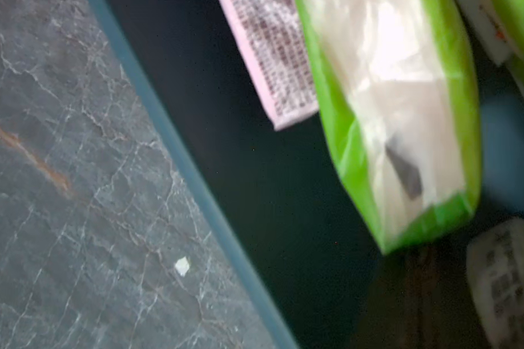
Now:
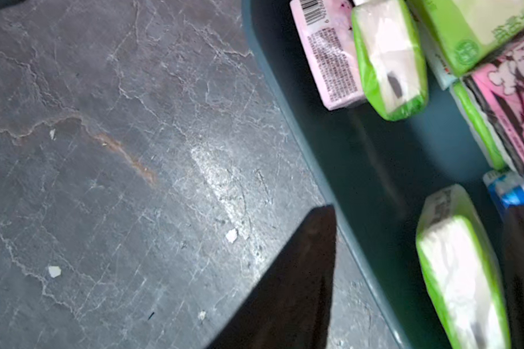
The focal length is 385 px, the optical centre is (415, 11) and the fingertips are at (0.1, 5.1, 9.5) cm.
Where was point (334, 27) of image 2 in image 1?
out of view
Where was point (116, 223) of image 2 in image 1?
[31, 243]
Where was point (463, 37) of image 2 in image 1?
out of view
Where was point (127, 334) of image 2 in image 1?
out of view
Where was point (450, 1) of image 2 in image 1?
out of view
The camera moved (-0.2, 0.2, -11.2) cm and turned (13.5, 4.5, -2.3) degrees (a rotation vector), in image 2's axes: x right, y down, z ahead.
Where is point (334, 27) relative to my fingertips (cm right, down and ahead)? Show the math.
Same point in image 1: out of view, so can't triangulate
Estimated depth ≈ 20.8 cm
Right of the camera = (x - centre x) × depth / focal length = (334 - 415) × 20.8 / 385 = -4.4 cm
Down from the camera = (y - centre y) × depth / focal length = (27 - 11) × 20.8 / 385 = 0.9 cm
From the fingertips = (right, down, depth) - fingertips = (-4.4, 0.9, 20.8) - (0.1, 5.1, 9.5) = (-4.5, -4.2, 11.3) cm
Between the fingers? no
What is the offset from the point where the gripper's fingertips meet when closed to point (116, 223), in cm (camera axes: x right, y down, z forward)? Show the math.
Same point in image 1: (31, 243)
Lens distortion: small
With the camera's turn undone = (31, 243) rotated by (-13.5, -4.5, 2.3) degrees = (-143, 403)
Parallax in x = -143 - 116 = -259 px
Pixels from centre = -143 - 415 = -558 px
Depth = (focal length × move right - pixels from centre × move ahead) / parallax = (385 × (-0.2) - (-558) × (-11.2)) / (-259) = (-77 - 6249.6) / (-259) = -6326.6 / (-259) = 24.4 cm
Right of the camera ≈ -19.0 cm
Down from the camera ≈ 12.7 cm
From the fingertips = (right, down, depth) - fingertips = (-19.0, 12.7, 24.4) - (0.1, 5.1, 9.5) = (-19.1, 7.6, 14.9) cm
Between the fingers? no
